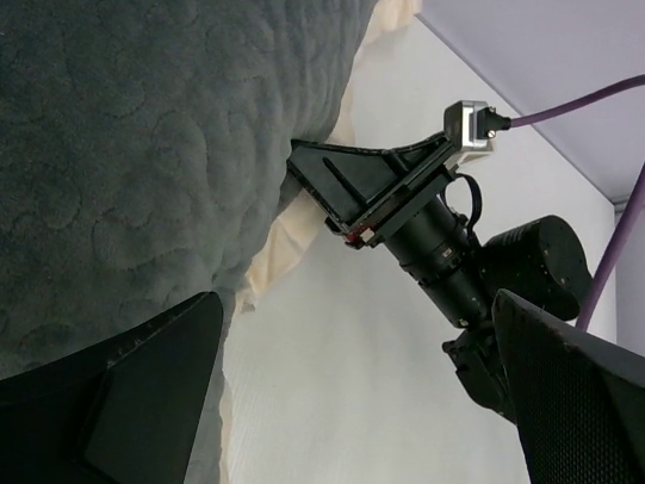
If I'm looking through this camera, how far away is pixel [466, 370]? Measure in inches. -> 14 inches
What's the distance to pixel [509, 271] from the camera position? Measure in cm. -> 32 centimeters
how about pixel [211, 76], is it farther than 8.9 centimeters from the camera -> yes
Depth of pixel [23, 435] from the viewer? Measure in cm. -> 7 centimeters
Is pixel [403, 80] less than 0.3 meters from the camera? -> no
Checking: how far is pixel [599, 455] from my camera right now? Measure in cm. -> 8 centimeters
